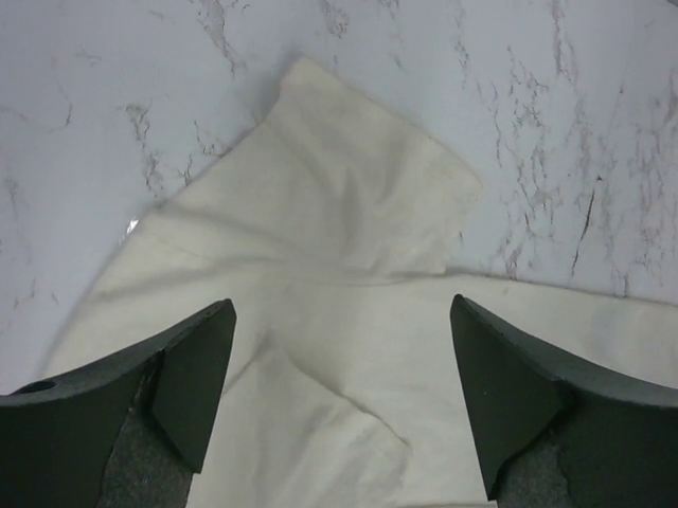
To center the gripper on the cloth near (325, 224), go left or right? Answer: It's left for the cloth near (325, 224).
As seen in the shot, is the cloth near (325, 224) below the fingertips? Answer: No.
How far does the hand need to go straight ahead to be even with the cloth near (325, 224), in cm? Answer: Around 13.7 centimeters forward.
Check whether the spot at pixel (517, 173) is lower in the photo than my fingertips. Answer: No.
